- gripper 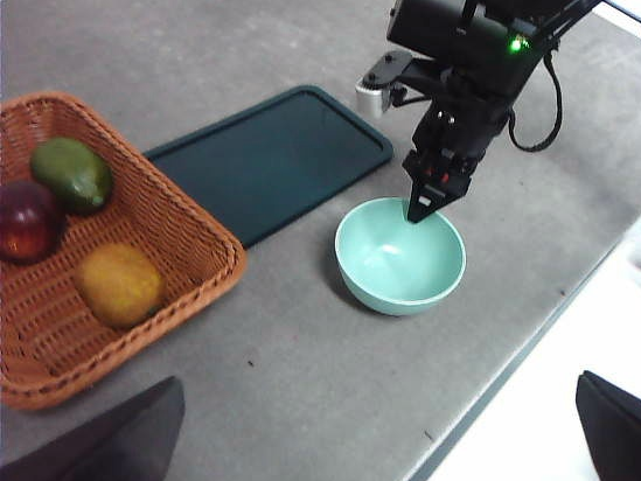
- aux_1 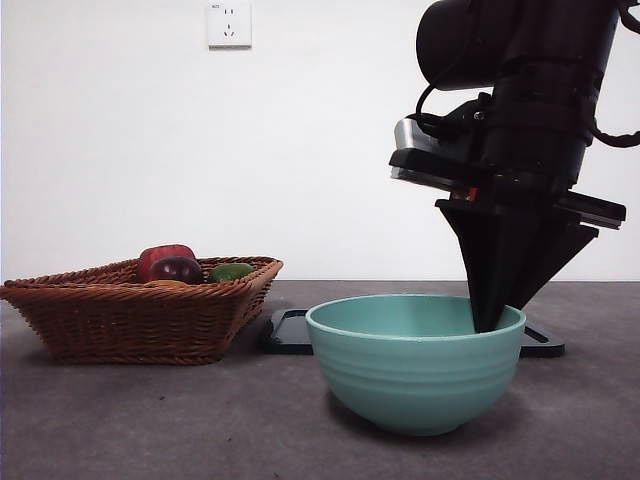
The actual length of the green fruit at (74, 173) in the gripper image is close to 7.5 centimetres.
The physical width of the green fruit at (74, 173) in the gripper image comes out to 4.9 centimetres.
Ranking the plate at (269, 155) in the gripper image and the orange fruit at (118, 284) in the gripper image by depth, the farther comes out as the plate.
